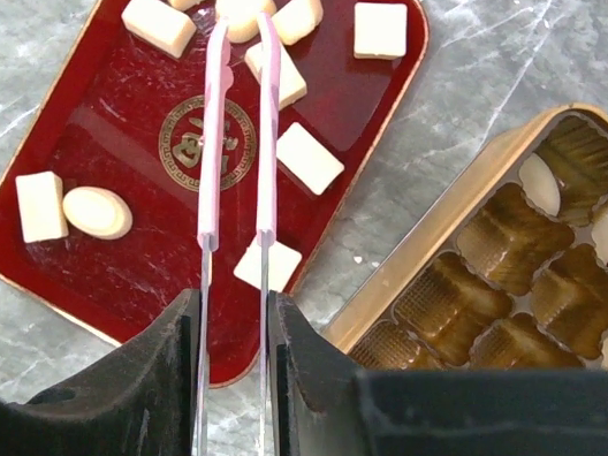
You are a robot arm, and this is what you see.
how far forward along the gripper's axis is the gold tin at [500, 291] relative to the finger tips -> About 2 in
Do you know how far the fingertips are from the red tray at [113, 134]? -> About 7 in
